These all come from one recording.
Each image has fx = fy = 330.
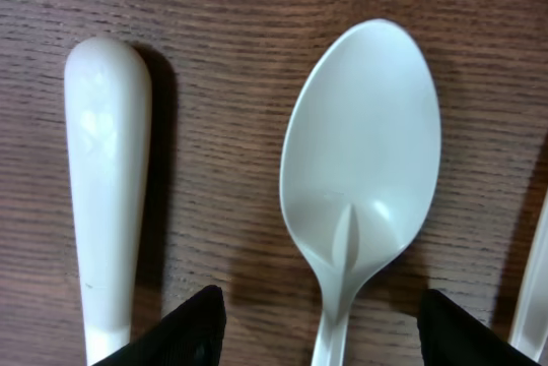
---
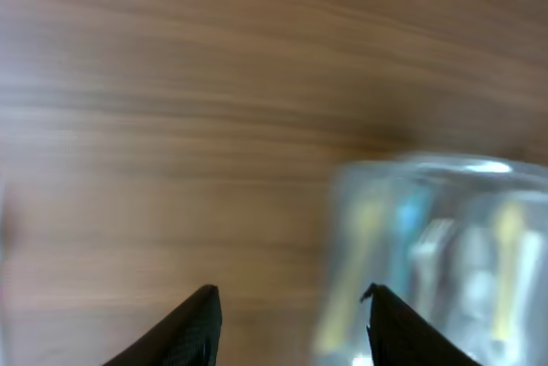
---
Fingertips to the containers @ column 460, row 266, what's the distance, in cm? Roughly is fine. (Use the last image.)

29 centimetres

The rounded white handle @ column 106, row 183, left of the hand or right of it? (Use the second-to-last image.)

left

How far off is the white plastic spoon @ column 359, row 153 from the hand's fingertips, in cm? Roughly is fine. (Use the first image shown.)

4 centimetres

